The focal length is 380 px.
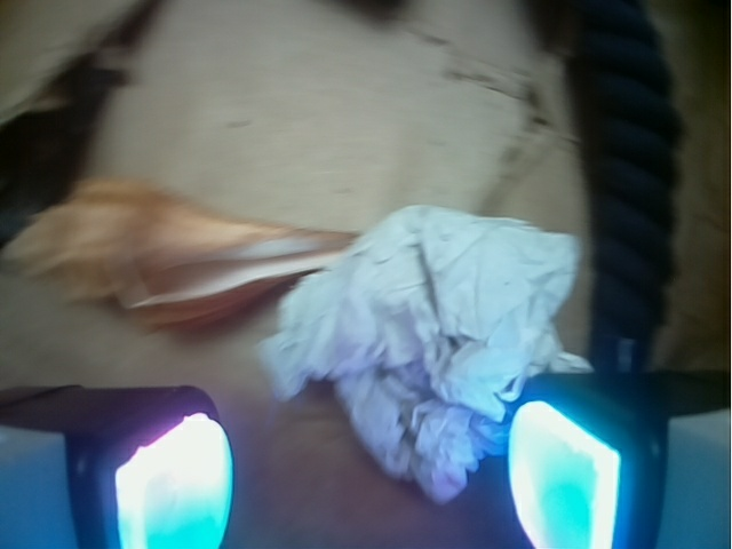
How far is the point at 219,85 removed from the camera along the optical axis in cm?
10.2

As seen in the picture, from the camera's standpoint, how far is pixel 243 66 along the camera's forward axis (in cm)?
10.2

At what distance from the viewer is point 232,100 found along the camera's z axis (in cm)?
10.2

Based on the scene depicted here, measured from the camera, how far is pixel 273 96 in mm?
102

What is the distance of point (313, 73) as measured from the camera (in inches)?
4.03

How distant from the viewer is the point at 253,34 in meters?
0.10

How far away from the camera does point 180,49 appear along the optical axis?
10.1 centimetres
